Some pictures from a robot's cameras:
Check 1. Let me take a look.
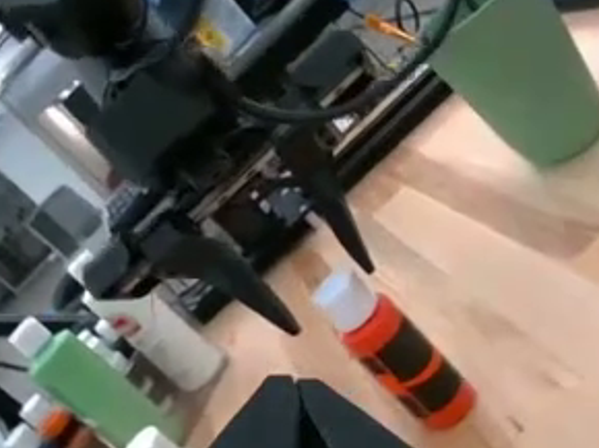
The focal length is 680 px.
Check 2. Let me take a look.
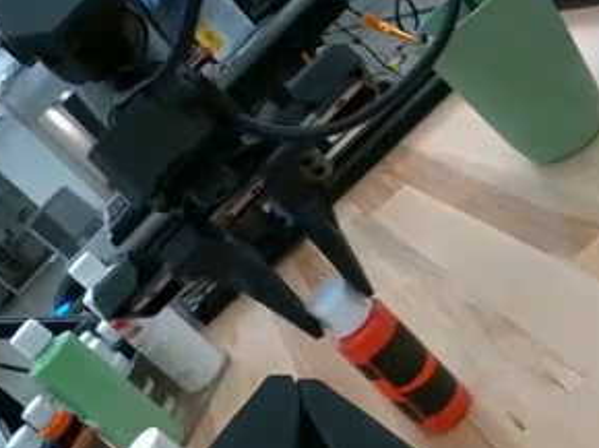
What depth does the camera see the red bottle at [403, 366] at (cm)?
33.7 cm.

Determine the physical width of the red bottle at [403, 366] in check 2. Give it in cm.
3.2 cm.

